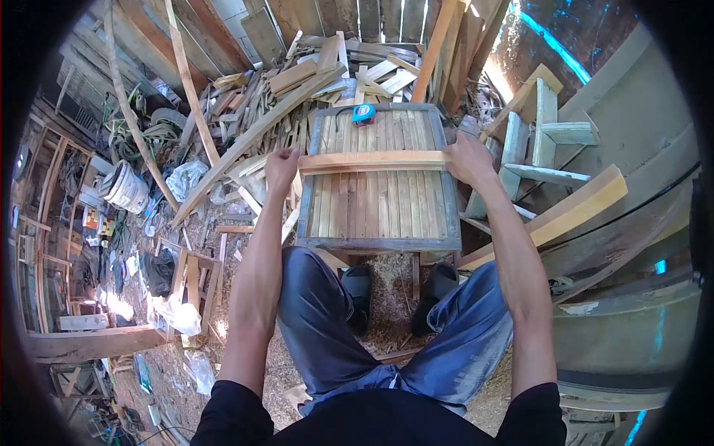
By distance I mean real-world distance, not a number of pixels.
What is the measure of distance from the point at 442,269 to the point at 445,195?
12.04 inches

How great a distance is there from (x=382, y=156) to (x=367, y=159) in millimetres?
33

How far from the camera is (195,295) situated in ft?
2.366

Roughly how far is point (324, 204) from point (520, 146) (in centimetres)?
58.8

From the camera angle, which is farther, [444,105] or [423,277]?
[444,105]

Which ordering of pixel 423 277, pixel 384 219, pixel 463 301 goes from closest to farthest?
1. pixel 463 301
2. pixel 384 219
3. pixel 423 277

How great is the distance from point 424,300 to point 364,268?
23.1cm

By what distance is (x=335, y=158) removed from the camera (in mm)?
470

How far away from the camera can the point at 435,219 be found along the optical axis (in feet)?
1.482

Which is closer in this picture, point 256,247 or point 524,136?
point 256,247

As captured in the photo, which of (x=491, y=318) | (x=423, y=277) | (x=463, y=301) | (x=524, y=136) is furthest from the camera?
(x=423, y=277)

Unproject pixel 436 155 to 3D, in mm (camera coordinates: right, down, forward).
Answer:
(160, -157, 446)

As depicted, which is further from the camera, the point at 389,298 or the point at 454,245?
the point at 389,298

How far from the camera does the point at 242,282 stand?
0.287 metres

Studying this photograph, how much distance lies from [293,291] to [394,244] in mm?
208

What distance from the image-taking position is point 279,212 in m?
0.369

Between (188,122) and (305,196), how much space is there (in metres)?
1.046

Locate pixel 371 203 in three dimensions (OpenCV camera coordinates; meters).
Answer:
(0.023, -0.055, 0.482)

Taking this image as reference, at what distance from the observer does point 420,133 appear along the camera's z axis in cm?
52.5

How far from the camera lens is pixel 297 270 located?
35.1 centimetres

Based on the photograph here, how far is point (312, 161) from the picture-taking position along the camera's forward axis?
0.472m

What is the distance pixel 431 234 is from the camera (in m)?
0.444

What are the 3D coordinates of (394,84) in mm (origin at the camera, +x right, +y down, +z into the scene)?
(146, -616, 815)
